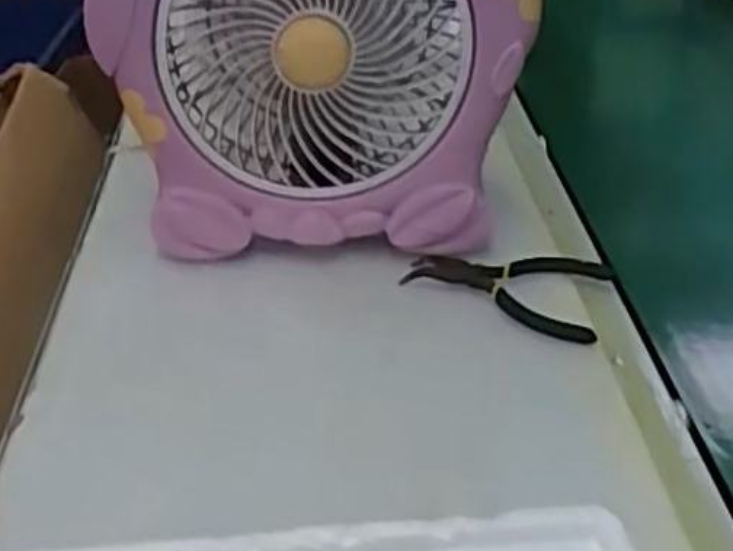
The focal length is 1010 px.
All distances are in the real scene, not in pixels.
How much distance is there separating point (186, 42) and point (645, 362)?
1.145 ft

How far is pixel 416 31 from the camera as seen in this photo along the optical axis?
0.60m

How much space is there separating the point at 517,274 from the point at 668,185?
1.16 m

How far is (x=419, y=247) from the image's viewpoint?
0.63m

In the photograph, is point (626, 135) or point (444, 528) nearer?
point (444, 528)

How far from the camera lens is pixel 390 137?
2.055ft

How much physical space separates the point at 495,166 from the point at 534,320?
0.19 m

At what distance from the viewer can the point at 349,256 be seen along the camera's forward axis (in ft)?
2.06

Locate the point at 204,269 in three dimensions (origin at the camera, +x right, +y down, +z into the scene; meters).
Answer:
(-0.103, -0.004, 0.635)

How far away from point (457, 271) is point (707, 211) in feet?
4.05

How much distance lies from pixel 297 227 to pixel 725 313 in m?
1.42

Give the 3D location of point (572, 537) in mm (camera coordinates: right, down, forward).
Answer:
(84, 107, 429)

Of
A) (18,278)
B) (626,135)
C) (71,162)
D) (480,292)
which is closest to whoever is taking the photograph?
(480,292)

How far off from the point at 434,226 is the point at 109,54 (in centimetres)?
22.1

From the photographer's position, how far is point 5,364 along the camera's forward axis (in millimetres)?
753

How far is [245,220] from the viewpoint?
621 mm

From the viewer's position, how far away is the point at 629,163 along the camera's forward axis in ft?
5.32

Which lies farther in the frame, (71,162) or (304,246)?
(71,162)

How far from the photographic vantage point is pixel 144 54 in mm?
572

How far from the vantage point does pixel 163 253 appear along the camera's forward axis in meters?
0.64

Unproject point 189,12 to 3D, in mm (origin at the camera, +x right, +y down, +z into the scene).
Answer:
(-112, -167, 624)

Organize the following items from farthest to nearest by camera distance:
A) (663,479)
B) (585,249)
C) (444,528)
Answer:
(585,249) → (663,479) → (444,528)

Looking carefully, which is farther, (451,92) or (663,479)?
(451,92)
